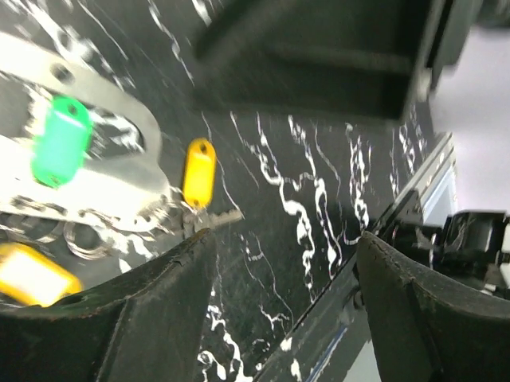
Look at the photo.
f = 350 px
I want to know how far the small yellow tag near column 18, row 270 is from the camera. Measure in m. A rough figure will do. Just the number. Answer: 0.17
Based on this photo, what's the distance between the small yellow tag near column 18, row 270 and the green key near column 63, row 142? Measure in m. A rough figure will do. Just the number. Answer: 0.07
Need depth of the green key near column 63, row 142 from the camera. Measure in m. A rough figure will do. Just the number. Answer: 0.18
